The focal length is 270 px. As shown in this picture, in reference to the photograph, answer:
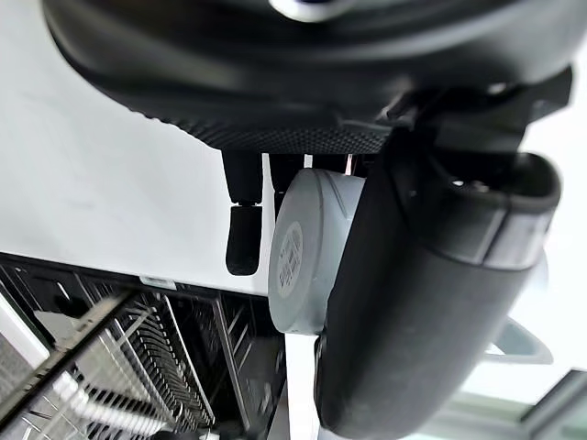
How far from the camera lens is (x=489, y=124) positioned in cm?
4.8

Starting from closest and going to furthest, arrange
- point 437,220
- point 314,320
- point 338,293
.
point 437,220 < point 338,293 < point 314,320

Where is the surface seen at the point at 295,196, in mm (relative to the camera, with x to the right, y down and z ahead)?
(-4, -14, 105)

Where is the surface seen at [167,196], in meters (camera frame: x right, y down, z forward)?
(-0.164, -0.043, 0.323)

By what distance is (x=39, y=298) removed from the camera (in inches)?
20.71

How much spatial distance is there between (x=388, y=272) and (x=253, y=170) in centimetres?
10.0

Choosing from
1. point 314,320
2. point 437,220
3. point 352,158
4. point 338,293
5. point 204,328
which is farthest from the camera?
point 204,328

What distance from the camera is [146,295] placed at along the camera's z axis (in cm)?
44.4

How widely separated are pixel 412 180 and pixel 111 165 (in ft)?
1.21

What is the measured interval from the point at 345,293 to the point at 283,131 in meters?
0.05

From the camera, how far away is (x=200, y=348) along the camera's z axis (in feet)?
1.73

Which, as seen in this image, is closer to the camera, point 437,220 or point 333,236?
point 437,220

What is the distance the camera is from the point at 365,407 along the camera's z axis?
2.54 inches

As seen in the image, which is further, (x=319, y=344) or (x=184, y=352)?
(x=184, y=352)

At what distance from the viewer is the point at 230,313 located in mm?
429

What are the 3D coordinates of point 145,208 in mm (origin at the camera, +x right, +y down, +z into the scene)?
(-200, -31, 341)

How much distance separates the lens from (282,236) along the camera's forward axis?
11.4cm

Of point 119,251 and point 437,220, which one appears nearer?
point 437,220

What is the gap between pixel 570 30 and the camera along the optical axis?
0.131 ft

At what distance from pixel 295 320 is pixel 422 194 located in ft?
0.20

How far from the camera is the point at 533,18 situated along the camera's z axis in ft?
0.12

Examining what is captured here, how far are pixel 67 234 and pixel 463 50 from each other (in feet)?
1.71

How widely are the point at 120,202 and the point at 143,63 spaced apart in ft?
1.19
